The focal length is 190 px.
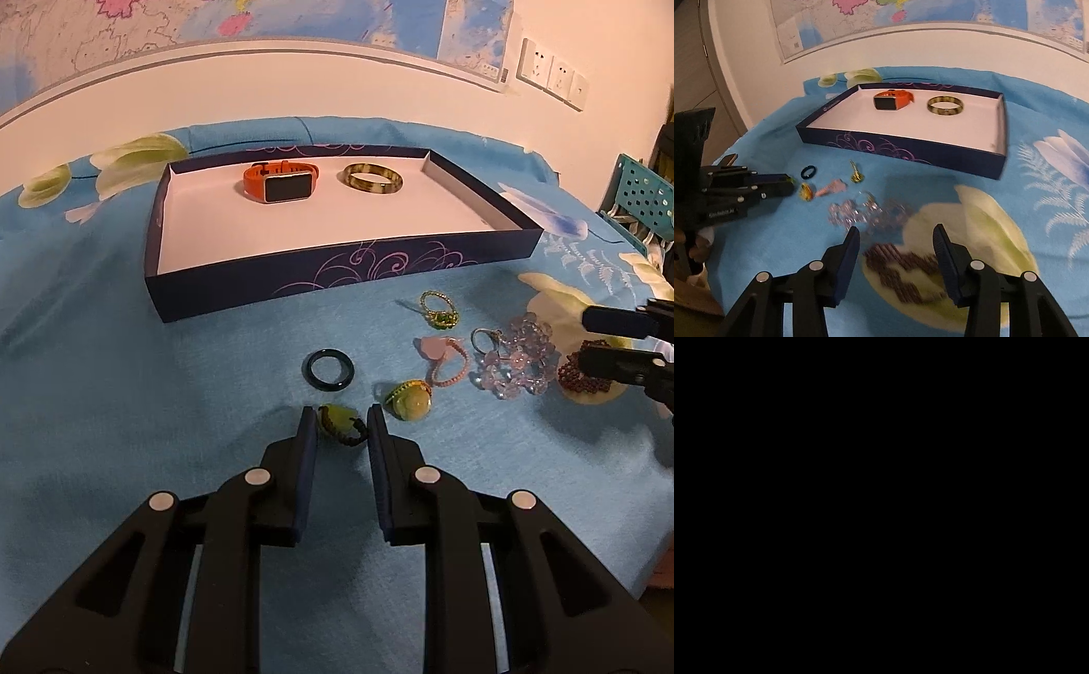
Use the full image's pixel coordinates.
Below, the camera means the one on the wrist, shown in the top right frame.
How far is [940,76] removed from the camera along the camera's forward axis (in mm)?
354

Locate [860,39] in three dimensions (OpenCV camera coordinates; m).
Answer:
(-0.061, -0.341, 0.405)

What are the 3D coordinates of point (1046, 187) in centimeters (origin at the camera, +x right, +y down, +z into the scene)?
(17.0, 1.6, 13.6)

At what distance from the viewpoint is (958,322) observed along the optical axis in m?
0.081

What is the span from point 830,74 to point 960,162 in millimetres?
516

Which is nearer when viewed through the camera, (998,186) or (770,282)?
(770,282)

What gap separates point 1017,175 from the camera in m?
0.158

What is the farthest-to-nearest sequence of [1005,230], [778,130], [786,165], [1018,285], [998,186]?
[778,130], [786,165], [998,186], [1005,230], [1018,285]

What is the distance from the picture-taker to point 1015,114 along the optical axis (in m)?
0.242

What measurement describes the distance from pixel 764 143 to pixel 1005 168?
16.61 inches

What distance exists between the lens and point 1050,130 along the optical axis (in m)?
0.197

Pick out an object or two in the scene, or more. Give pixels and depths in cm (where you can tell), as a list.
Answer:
- blue flowered cloth [1046, 232]: 10.4 cm
- dark bead bracelet [903, 266]

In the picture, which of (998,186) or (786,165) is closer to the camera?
(998,186)

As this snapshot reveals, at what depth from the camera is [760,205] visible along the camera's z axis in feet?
0.671

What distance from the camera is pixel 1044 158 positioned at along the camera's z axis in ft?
0.538

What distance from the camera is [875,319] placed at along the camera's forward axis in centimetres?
9.5

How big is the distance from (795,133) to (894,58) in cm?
29.1

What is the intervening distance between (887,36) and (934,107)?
253 mm
